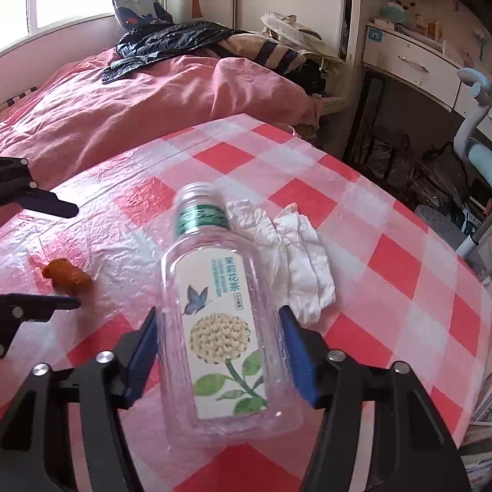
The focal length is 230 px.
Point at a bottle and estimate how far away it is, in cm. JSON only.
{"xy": [228, 390], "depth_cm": 7.3}
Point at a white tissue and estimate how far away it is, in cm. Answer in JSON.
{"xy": [295, 258], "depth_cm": 16.8}
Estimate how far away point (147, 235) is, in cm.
19.1
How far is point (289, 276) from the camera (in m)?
0.160
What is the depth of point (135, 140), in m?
0.291
